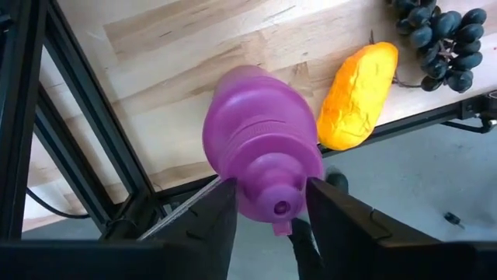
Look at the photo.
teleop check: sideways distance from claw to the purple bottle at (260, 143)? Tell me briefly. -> Just about 0.6 centimeters left.
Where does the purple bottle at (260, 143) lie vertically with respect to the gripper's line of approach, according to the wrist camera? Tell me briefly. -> 1.9 centimeters up.
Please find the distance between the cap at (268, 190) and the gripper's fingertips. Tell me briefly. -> About 1.1 centimeters.
